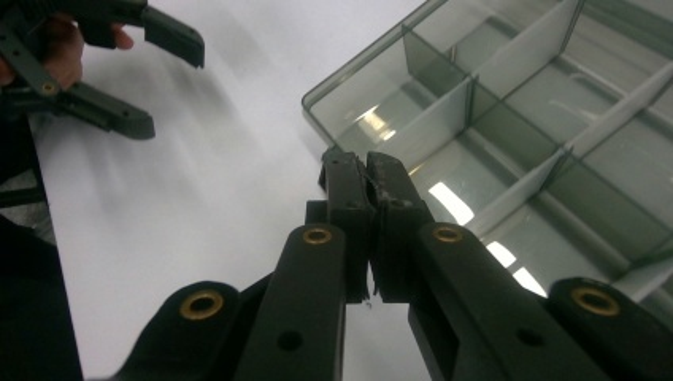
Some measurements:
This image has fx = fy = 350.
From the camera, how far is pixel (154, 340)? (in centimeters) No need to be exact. Roughly 5 cm.
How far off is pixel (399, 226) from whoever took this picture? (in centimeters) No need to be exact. I'd estimate 8 cm.
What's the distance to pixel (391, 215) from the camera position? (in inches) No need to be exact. Pixel (391, 215) sits about 3 in away.
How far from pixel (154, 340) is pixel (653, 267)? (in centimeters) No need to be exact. Somewhere around 15 cm.
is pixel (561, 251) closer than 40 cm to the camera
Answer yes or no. yes
